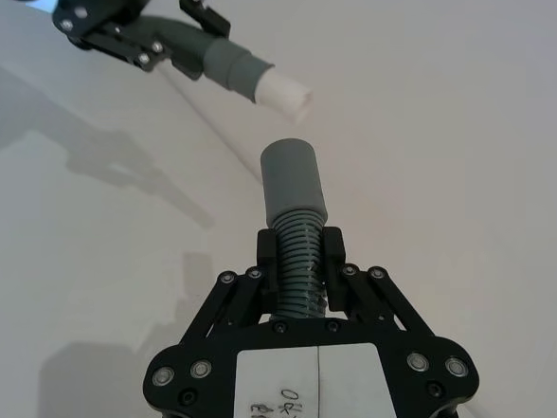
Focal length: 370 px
How far away does the white label at pixel (317, 391) sit from the point where this was shot, in mm? A rough figure will do.
Answer:
99mm
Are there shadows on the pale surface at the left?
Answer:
Yes, there are.
Please determine how far apart the spot at (284, 299) and the white label at pixel (317, 391) are. I need it in mm. A rough figure will do.
Answer:
62mm
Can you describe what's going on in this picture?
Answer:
A black gripper at the bottom holds a ribbed grey tube with a smooth grey sleeve on its end. Another black gripper at the upper left holds a grey piece with a white tip, pointing towards the sleeve. Behind them is a plain pale surface with soft shadows on it.
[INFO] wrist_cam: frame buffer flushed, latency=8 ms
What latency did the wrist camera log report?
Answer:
8 ms
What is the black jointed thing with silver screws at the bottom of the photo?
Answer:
A robot gripper
